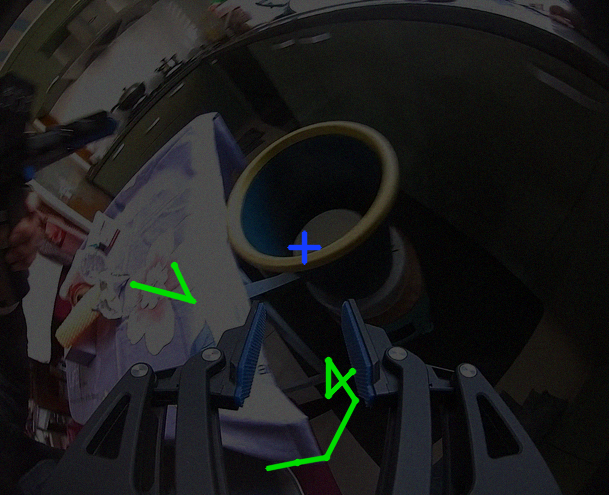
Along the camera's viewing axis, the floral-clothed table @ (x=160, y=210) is 353 millimeters out.
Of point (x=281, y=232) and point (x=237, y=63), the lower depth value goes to point (x=281, y=232).
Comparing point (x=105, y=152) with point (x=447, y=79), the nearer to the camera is point (x=447, y=79).
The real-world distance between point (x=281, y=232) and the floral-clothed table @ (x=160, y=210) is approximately 213 millimeters.
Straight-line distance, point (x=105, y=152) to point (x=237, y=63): 1282 millimeters.
